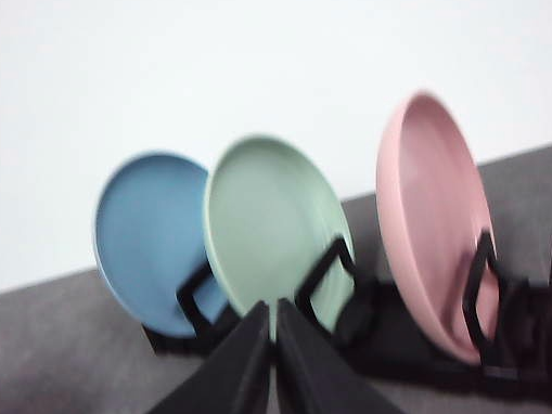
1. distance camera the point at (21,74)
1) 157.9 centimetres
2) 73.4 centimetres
2
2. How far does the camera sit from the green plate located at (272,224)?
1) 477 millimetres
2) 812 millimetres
1
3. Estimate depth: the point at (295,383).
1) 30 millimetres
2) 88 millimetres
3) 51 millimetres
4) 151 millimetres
2
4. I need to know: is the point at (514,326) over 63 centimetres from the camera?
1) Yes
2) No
2
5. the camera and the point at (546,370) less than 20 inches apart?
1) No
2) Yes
2
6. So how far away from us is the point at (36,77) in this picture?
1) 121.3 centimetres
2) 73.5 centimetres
2
